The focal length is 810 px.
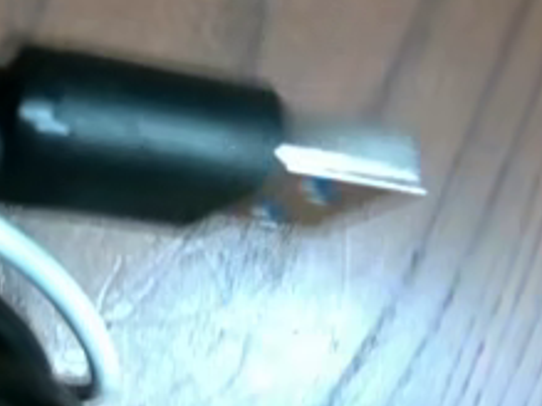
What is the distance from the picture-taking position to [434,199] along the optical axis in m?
0.17

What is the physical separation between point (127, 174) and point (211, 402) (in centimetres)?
5.4

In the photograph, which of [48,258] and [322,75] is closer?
[48,258]

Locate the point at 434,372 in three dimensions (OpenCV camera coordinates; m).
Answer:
(0.032, 0.035, 0.179)

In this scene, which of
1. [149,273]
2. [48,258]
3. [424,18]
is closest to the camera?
[48,258]

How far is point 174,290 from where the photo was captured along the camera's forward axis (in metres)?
0.15

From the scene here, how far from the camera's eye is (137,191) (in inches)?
4.90

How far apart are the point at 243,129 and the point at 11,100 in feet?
0.12

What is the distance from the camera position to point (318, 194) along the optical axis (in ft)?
0.48

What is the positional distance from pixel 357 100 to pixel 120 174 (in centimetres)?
6.1

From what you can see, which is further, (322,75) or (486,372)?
(486,372)

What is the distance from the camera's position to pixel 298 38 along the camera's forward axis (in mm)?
156

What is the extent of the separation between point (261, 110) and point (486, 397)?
0.09 meters

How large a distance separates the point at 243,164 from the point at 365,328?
5.6 centimetres

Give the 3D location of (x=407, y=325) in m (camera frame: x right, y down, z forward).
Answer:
(0.026, 0.025, 0.174)

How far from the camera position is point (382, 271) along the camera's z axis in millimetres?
170

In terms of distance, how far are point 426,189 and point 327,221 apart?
24 mm

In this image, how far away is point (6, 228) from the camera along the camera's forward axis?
117 mm

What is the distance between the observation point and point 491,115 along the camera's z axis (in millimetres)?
180

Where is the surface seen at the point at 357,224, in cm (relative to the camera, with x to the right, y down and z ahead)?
(1.6, 0.4, 16.5)

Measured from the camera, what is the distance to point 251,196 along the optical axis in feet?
0.46

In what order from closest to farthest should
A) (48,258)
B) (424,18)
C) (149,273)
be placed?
(48,258) < (149,273) < (424,18)
